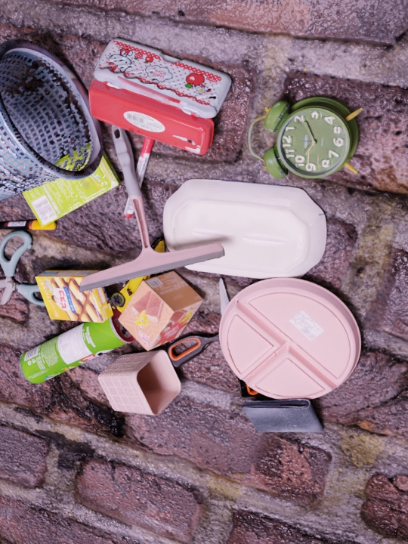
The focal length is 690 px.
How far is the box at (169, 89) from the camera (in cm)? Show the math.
Endpoints: (93, 71), (217, 114)
True span ≈ 20.0 cm
Span in pixels = √((217 - 93)² + (114 - 71)²) = 131 px
Depth = focal length × true span / span in pixels = 690 × 20.0 / 131 = 105.3 cm
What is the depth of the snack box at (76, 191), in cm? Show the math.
Endpoints: (29, 205), (108, 161)
True span ≈ 15.2 cm
Span in pixels = √((108 - 29)² + (205 - 161)²) = 90 px
Depth = focal length × true span / span in pixels = 690 × 15.2 / 90 = 116.5 cm
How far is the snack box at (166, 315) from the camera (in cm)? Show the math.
Endpoints: (132, 336), (186, 282)
True span ≈ 12.9 cm
Span in pixels = √((186 - 132)² + (336 - 282)²) = 76 px
Depth = focal length × true span / span in pixels = 690 × 12.9 / 76 = 117.1 cm
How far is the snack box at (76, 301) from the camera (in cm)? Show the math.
Endpoints: (35, 277), (112, 316)
True span ≈ 15.1 cm
Span in pixels = √((112 - 35)² + (316 - 277)²) = 86 px
Depth = focal length × true span / span in pixels = 690 × 15.1 / 86 = 121.2 cm
